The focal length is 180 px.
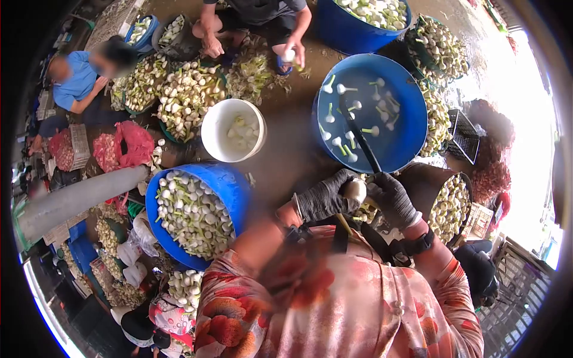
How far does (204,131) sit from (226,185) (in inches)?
11.74

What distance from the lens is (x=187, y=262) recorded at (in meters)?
0.934

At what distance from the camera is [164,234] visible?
91.8 cm

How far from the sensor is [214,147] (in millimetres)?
853

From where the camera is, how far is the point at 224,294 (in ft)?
0.735

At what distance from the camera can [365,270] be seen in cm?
22.2

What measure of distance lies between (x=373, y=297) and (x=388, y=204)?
0.192m

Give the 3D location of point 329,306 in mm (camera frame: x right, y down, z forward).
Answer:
(47, 143, 172)

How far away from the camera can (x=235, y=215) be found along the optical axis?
2.773ft

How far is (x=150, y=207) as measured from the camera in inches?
33.26

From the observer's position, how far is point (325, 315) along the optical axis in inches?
6.39

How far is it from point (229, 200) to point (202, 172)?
191 millimetres

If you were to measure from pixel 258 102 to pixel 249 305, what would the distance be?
1180 millimetres

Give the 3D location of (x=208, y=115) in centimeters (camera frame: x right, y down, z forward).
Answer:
(-38.6, -32.4, 79.3)

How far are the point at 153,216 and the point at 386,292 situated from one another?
117.7 centimetres

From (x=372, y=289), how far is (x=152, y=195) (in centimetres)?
109.6

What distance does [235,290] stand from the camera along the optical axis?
236 millimetres

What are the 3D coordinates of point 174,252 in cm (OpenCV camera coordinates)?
(-68.9, 42.7, 90.2)
